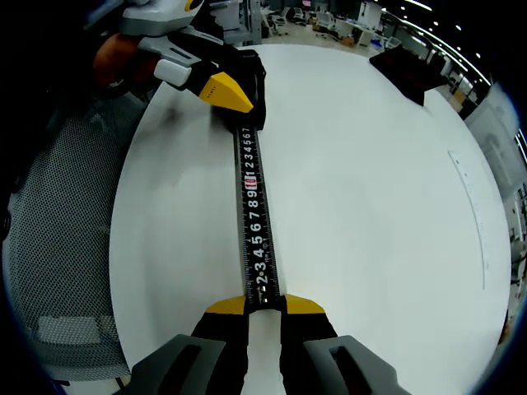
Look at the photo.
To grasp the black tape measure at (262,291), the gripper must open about 0.022 m.
